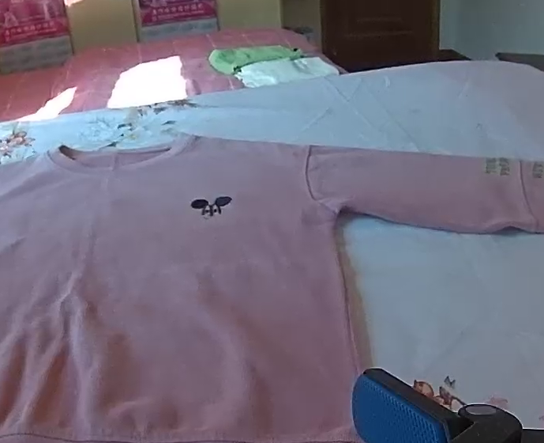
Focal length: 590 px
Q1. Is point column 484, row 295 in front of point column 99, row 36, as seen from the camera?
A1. yes

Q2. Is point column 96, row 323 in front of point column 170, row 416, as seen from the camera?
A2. no

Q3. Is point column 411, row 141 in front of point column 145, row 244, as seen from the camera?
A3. no

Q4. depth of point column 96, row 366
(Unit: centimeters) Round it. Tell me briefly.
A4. 43 cm.

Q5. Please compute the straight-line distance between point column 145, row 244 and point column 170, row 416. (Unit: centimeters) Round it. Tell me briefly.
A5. I get 23 cm.

